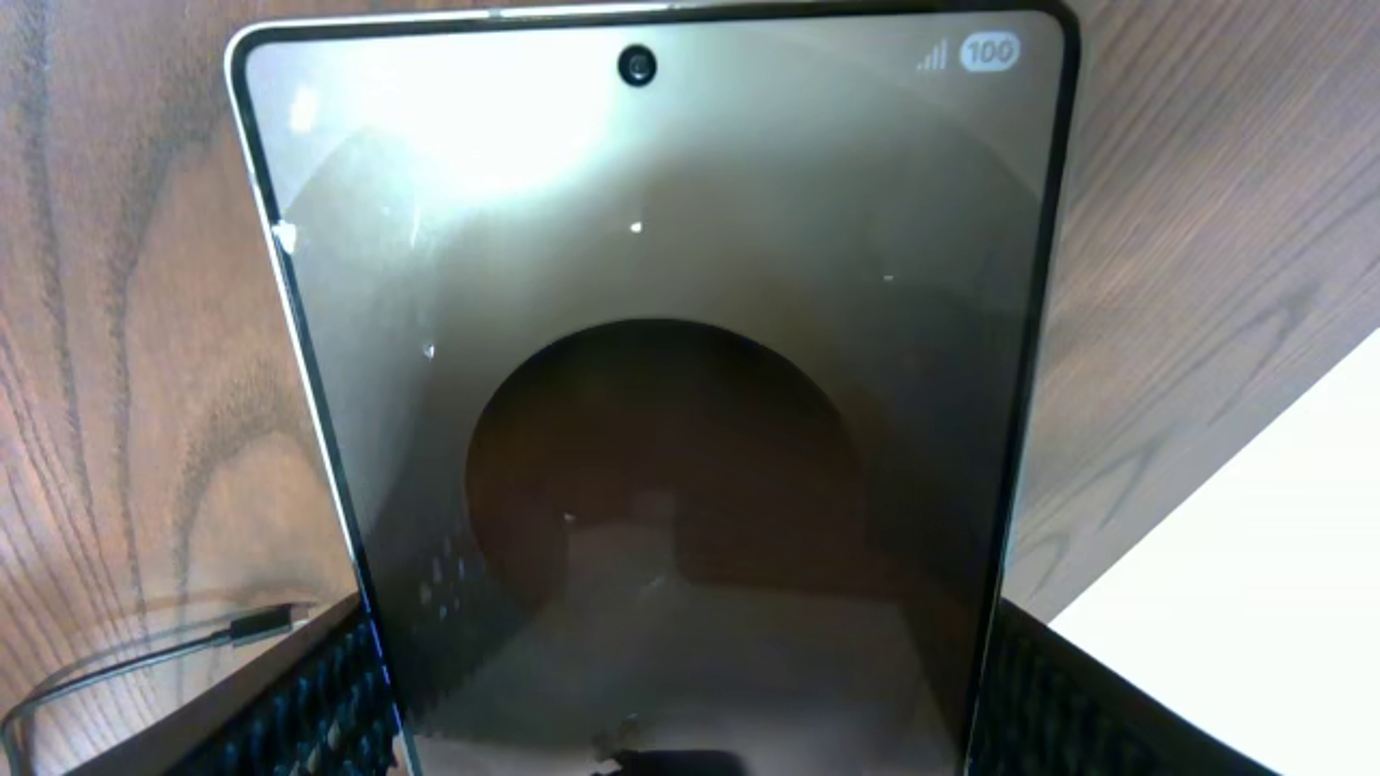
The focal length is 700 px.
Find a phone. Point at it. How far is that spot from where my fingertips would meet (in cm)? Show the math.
Where the fingertips would meet: pixel (688, 637), depth ~ 9.5 cm
Phone: pixel (658, 227), depth ~ 6.8 cm
Forward = object depth - fingertip depth = 6.8 - 9.5 = -2.7 cm
Right of the fingertips ~ -0.3 cm
Down from the fingertips ~ -4.9 cm
Distance = sqrt(forward**2 + right**2 + down**2) = sqrt((-2.7)**2 + (-0.3)**2 + (-4.9)**2) = 5.6 cm
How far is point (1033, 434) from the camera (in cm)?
37.8
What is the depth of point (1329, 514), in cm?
42.6
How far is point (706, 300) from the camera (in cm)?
7.1
